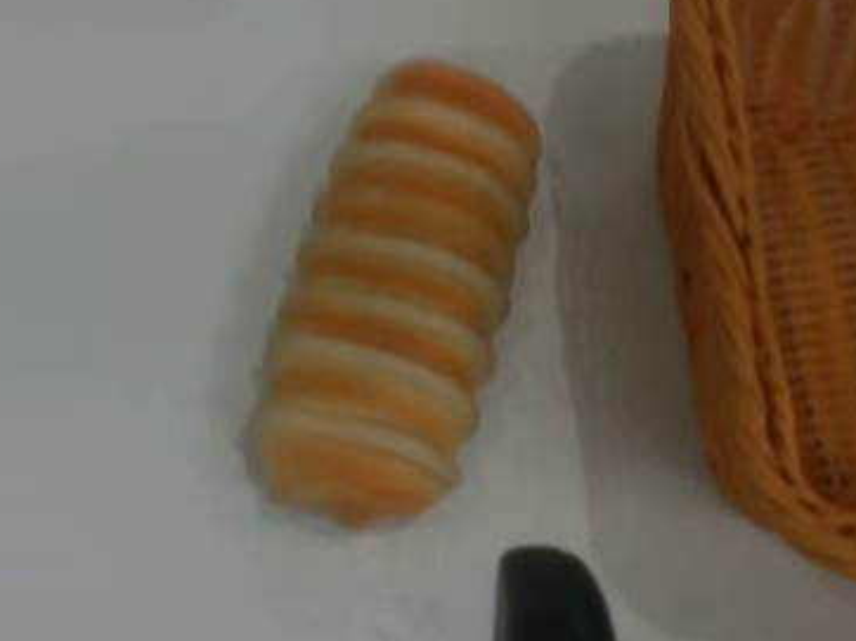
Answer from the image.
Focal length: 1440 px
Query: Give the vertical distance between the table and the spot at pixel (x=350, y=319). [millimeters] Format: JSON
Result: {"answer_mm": 37}
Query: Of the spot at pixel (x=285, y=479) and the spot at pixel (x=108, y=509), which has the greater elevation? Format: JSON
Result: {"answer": "spot at pixel (x=285, y=479)"}
